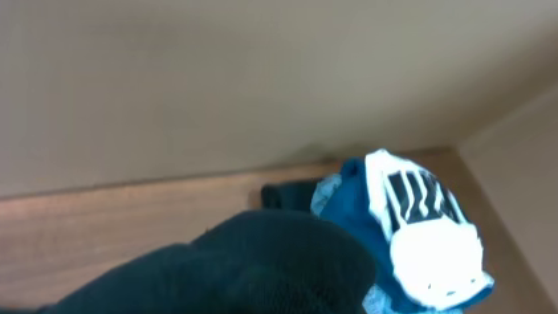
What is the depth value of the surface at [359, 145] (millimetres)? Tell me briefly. Seen from the camera, the surface at [359, 145] lies at a depth of 746 mm.
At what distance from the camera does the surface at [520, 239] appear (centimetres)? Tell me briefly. From the lens, the surface at [520, 239] is about 85.8 cm away.
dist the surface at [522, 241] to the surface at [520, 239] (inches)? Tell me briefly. Measured point to point, the surface at [522, 241] and the surface at [520, 239] are 0.3 in apart.
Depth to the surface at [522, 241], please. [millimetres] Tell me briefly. The surface at [522, 241] is at a depth of 853 mm.
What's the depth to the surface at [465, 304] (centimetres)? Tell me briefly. The camera is separated from the surface at [465, 304] by 57.3 cm.
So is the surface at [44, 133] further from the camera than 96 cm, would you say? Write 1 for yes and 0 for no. 0
